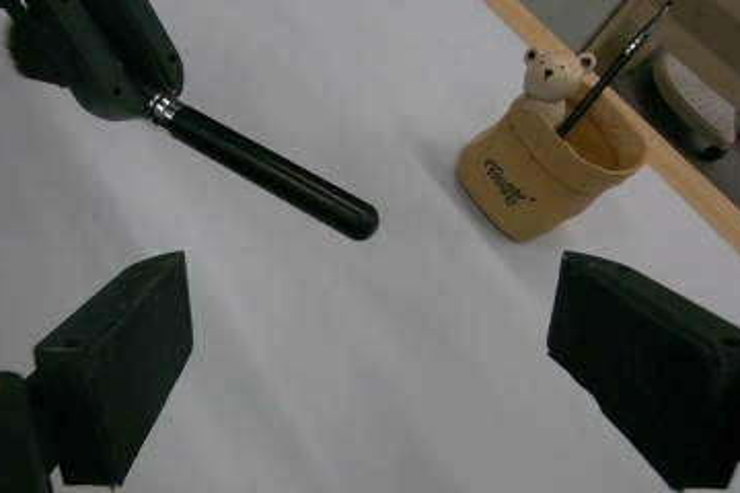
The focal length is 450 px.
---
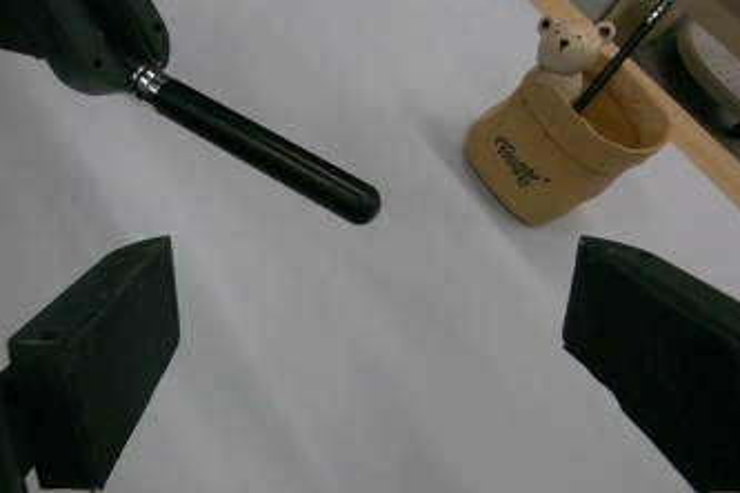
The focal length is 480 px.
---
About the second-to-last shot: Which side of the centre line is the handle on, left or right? left
